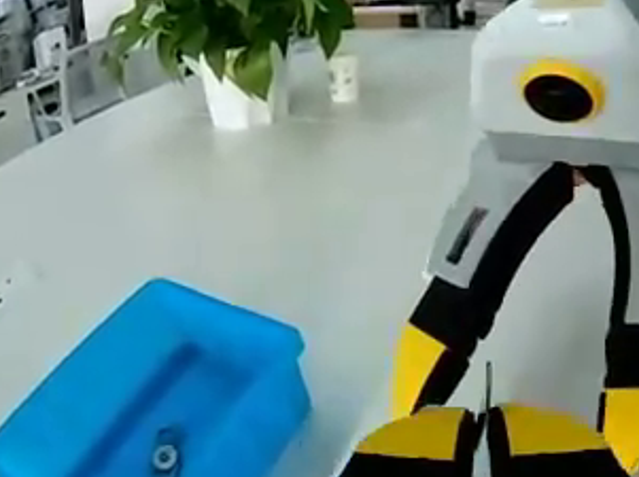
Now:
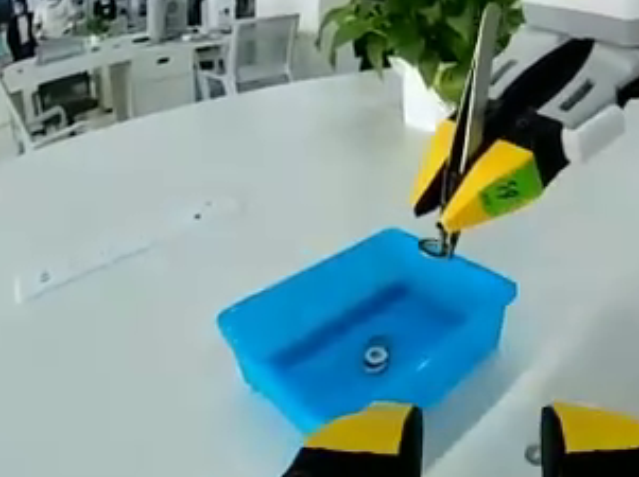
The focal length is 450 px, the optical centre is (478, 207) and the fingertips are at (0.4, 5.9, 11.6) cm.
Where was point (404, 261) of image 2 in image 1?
[184, 316]
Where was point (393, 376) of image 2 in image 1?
out of view
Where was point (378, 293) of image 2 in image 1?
[166, 362]
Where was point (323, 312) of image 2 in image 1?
[107, 406]
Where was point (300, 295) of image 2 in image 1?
[76, 390]
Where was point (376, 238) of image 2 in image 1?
[142, 294]
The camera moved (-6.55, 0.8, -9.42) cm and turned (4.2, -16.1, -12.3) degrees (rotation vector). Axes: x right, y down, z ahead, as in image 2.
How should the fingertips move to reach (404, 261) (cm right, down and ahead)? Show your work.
Same point in image 1: (184, 316)
Lens distortion: too large to triangulate
Depth ≈ 35.8 cm
Right of the camera ≈ -6.0 cm
Down from the camera ≈ 4.4 cm
Offset = (right, down, depth) − fingertips = (-6.0, 4.4, 35.8) − (0.4, 5.9, 11.6) = (-6.4, -1.5, 24.2) cm
If I closed now, would that point be between the fingertips? no
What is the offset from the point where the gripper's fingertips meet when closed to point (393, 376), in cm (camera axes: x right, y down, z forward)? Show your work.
Same point in image 1: out of view, so can't triangulate
Depth ≈ 27.8 cm
Right of the camera ≈ -5.6 cm
Down from the camera ≈ 11.2 cm
Offset = (right, down, depth) − fingertips = (-5.6, 11.2, 27.8) − (0.4, 5.9, 11.6) = (-6.0, 5.3, 16.2) cm
If I closed now, would that point be between the fingertips? no
